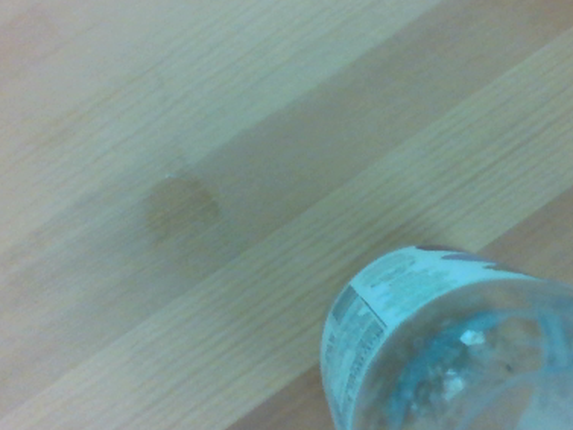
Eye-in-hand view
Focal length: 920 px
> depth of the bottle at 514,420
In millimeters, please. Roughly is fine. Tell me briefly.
Roughly 166mm.
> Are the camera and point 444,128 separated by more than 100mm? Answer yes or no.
Yes
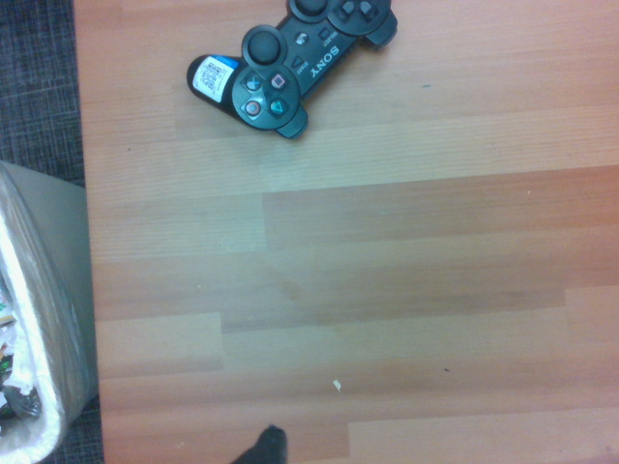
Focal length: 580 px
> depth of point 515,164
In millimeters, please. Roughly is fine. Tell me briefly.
Roughly 437mm.
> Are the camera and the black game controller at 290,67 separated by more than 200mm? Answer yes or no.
Yes
